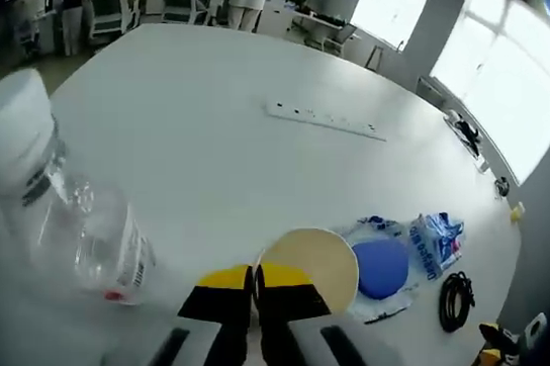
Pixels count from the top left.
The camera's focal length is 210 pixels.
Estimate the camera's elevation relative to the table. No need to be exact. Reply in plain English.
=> The camera is at 19cm.
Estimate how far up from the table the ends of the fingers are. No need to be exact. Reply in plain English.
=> I'd estimate 7cm.
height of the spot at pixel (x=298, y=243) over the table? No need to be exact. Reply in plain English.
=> Its height is 8cm.
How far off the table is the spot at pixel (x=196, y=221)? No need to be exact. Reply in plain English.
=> Its height is 0cm.
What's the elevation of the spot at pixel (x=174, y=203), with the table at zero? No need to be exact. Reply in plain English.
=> Its height is 0cm.
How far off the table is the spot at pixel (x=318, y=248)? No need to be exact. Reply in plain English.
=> Its height is 8cm.
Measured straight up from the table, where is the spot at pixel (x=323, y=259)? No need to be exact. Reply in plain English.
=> It's 8cm up.
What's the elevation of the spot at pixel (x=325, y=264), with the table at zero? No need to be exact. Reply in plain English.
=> Its height is 8cm.
